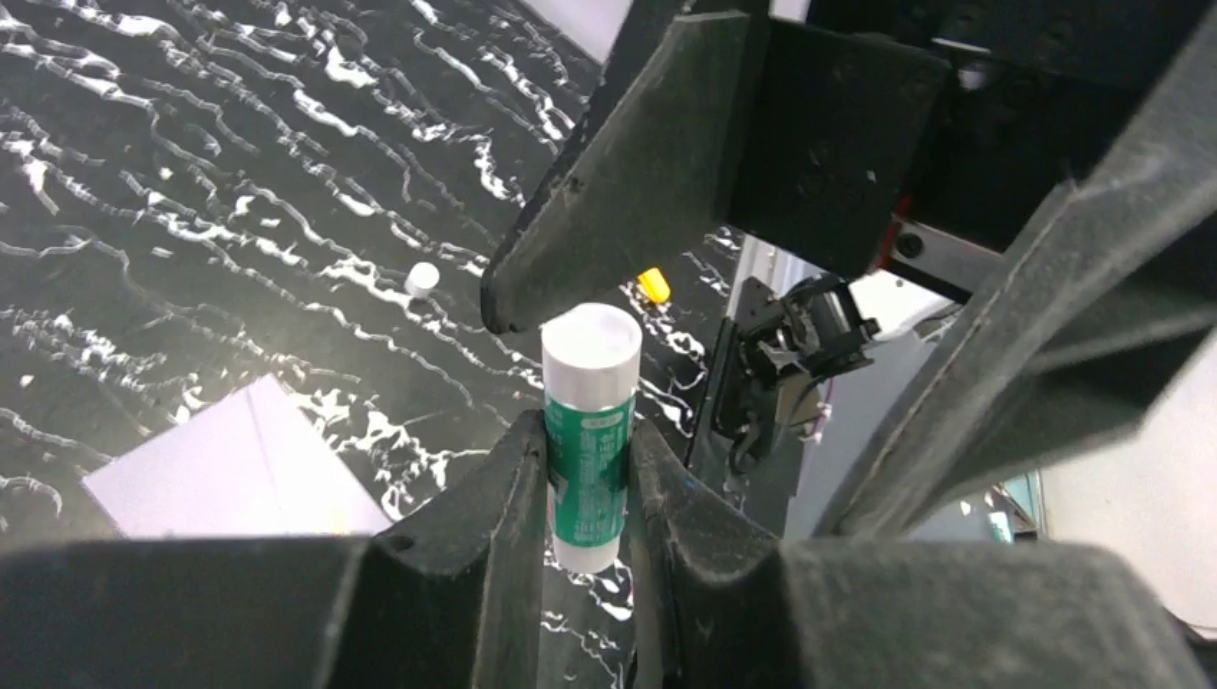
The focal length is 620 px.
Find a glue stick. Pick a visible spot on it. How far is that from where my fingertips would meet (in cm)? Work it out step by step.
Where the fingertips would meet: pixel (587, 424), depth ≈ 14.9 cm
Glue stick: pixel (593, 336), depth ≈ 12.1 cm
Forward = object depth - fingertip depth = 12.1 - 14.9 = -2.8 cm
Right of the fingertips ≈ 0.2 cm
Down from the fingertips ≈ -2.0 cm
Distance = √(forward² + right² + down²) = √((-2.8)² + 0.2² + (-2.0)²) = 3.4 cm
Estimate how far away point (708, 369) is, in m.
0.607
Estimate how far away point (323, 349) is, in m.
0.419
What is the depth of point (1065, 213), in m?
0.077
